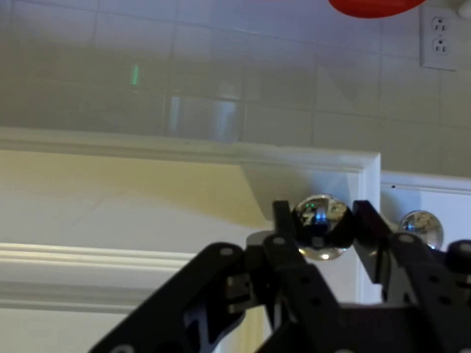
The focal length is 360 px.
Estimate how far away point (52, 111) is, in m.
0.521
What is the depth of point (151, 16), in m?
0.560
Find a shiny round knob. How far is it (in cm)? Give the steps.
Pixel: (420, 223)
Endpoints: (405, 215), (443, 237)
Size in pixels = sqrt((443 - 405)^2 + (237 - 215)^2) = 44 px
Actual size: about 3.1 cm
Distance = focal length * actual size / size in pixels = 360 * 3.1 / 44 = 25.4 cm
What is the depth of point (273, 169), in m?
0.217
